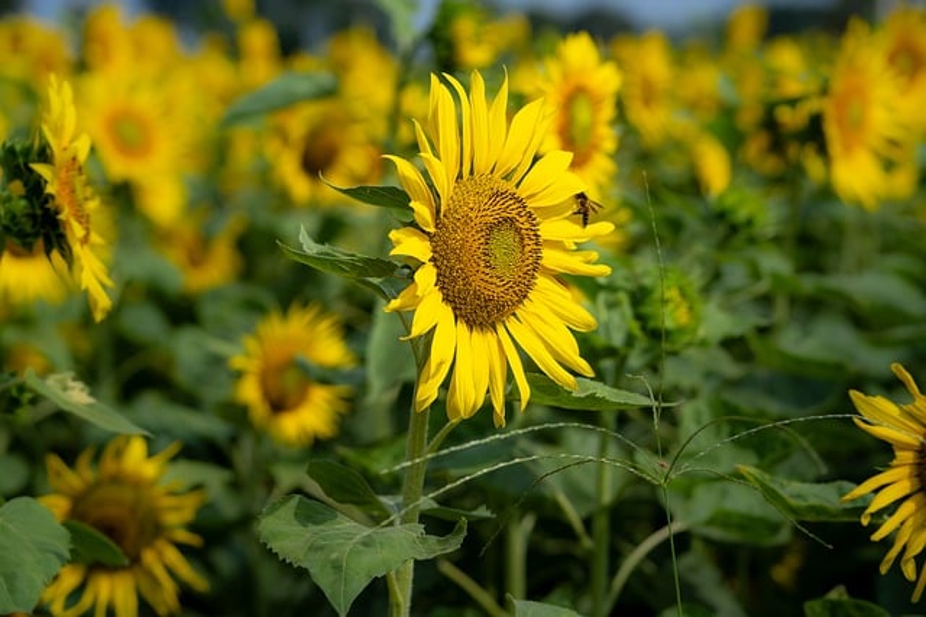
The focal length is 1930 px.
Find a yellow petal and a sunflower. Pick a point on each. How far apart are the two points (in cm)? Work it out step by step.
Yellow petal: at (538, 353), depth ≈ 93.6 cm
Sunflower: at (491, 249), depth ≈ 93.1 cm
Difference in the image plane ≈ 5.6 cm
Depth difference = 93.6 - 93.1 = 0.5 cm
Distance = √(difference in the image plane² + depth difference²) = √(5.6² + 0.5²) = 5.6 cm
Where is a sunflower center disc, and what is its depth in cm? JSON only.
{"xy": [485, 250], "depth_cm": 93.0}
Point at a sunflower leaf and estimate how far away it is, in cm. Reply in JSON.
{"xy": [585, 395], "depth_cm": 92.8}
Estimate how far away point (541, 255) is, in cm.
95.5
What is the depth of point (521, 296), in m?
0.946
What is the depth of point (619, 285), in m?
1.125
